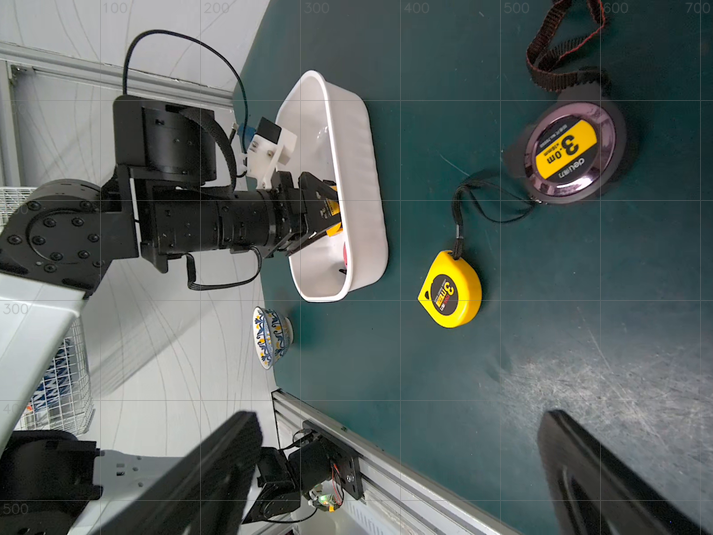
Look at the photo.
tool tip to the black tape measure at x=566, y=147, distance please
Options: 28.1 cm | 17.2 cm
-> 17.2 cm
